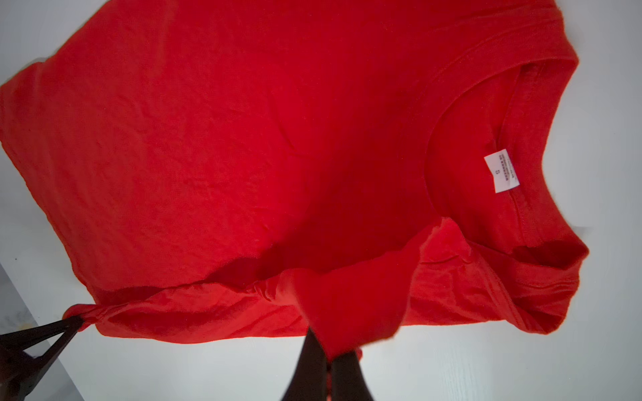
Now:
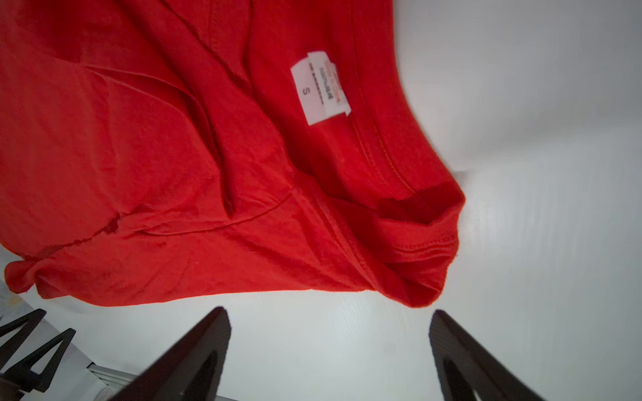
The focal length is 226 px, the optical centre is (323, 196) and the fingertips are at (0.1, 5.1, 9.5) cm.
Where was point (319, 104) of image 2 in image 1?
[504, 180]
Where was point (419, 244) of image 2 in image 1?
[549, 282]
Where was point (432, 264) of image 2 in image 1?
[558, 298]
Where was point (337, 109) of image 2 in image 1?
[515, 184]
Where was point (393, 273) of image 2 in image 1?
[520, 306]
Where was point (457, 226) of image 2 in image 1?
[579, 268]
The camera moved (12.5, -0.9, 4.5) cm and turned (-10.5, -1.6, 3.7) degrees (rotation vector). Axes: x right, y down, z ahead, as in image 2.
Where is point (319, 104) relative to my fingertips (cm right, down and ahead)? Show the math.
Match in image 1: (504, 180)
Lens distortion: small
Corrected for the turn = (504, 180) rotated by (10.5, 1.6, -3.7) degrees = (519, 124)
Parallax in x = 519 - 319 = 200 px
Pixels from centre = 519 - 323 = 196 px
Depth = (focal length * move right - pixels from centre * move ahead) / parallax = (226 * 12.5 - 196 * 4.5) / 200 = (2825 - 882) / 200 = 1943 / 200 = 9.7 cm
Right of the camera ~ -0.2 cm
Down from the camera ~ -3.7 cm
Offset = (right, down, depth) - fingertips = (-0.2, -3.7, 9.7) - (0.1, 5.1, 9.5) = (-0.3, -8.8, 0.2) cm
Would the fingertips close on that exact spot? no
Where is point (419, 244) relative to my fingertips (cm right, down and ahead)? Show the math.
Match in image 1: (549, 282)
Lens distortion: small
Corrected for the turn = (549, 282) rotated by (10.5, 1.6, -3.7) degrees = (555, 225)
Parallax in x = 555 - 419 = 136 px
Pixels from centre = 555 - 323 = 232 px
Depth = (focal length * move right - pixels from centre * move ahead) / parallax = (226 * 12.5 - 232 * 4.5) / 136 = (2825 - 1044) / 136 = 1781 / 136 = 13.1 cm
Right of the camera ~ 5.5 cm
Down from the camera ~ 2.6 cm
Offset = (right, down, depth) - fingertips = (5.5, 2.6, 13.1) - (0.1, 5.1, 9.5) = (5.4, -2.5, 3.6) cm
Would the fingertips close on that exact spot? no
